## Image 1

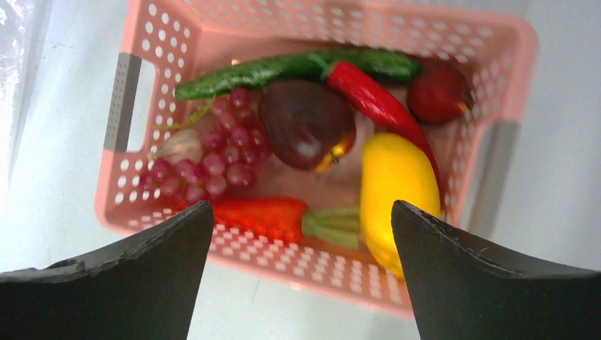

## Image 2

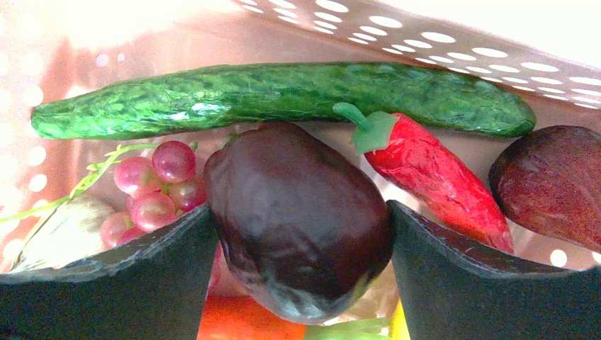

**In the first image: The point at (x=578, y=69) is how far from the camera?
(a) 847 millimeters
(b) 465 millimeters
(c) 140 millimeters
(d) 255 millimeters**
d

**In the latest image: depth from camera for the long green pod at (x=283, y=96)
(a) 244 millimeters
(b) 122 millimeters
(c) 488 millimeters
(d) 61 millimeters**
b

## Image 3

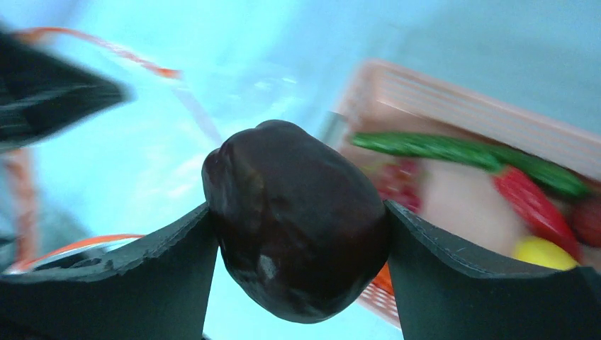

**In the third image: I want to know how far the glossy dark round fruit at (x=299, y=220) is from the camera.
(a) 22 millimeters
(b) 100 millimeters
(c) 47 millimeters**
b

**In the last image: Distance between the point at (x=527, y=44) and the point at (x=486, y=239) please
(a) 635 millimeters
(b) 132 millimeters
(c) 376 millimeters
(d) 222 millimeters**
d

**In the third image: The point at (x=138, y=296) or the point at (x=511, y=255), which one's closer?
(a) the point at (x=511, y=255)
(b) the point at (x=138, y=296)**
b

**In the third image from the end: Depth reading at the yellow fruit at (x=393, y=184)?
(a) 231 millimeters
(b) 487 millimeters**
a

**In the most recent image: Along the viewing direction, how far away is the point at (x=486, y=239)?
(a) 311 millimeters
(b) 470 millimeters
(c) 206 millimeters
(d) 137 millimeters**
a

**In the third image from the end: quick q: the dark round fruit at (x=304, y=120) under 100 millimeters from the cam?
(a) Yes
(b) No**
b

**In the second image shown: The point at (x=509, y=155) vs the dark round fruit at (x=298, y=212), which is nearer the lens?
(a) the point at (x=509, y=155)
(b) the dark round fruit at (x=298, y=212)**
b

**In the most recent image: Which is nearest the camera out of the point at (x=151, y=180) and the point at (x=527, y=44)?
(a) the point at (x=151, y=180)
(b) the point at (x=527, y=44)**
b

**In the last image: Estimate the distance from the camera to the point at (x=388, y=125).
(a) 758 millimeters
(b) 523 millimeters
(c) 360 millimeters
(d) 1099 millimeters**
c

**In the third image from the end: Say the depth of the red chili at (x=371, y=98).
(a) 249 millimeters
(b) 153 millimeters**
a

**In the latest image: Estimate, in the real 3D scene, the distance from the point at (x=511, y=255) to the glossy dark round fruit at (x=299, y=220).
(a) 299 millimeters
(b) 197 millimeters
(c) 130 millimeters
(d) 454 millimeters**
a

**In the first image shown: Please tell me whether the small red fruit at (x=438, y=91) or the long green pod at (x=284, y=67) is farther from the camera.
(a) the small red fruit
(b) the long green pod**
b

